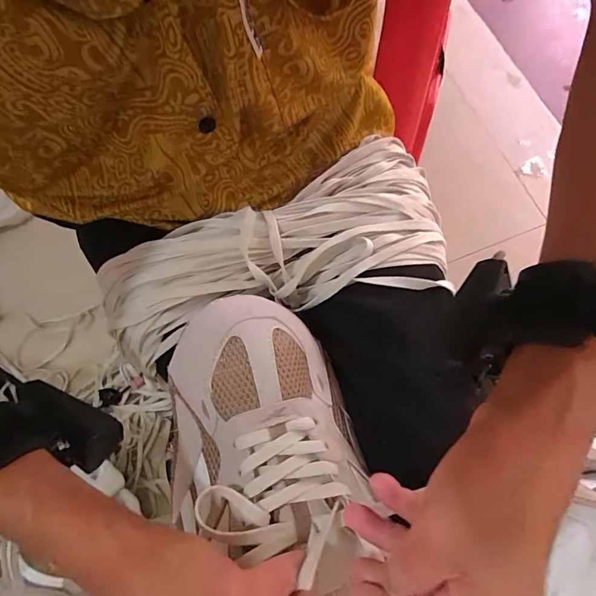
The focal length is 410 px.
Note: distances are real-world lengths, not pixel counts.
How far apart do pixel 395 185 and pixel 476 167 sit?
22.41 inches

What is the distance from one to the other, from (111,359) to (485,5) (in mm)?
1121

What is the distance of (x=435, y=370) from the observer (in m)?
0.287

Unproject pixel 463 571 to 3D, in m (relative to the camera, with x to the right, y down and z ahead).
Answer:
(0.060, 0.099, 0.150)

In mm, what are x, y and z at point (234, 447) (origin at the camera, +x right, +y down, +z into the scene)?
(-41, 95, 263)

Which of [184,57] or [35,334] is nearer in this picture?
[184,57]

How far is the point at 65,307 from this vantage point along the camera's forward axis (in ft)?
2.418

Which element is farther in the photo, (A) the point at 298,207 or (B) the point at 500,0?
(B) the point at 500,0

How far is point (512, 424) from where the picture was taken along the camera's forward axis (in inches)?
5.96

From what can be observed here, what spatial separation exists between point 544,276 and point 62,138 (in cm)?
28.0

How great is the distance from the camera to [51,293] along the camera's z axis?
29.36 inches

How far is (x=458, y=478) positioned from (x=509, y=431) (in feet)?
0.086

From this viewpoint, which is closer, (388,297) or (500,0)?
(388,297)

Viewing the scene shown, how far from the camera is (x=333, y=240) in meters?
0.325

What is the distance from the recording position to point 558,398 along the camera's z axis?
0.149 meters

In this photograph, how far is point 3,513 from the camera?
196 mm

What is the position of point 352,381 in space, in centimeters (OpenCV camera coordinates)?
(4.1, 6.4, 31.6)

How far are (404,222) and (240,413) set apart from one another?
190mm

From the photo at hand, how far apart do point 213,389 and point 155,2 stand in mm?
220

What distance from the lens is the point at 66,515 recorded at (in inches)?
7.74

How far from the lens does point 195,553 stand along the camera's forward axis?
0.648ft

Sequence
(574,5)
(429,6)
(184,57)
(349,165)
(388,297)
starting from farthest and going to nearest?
1. (574,5)
2. (429,6)
3. (349,165)
4. (388,297)
5. (184,57)

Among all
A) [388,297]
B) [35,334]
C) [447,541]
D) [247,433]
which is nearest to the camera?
[447,541]
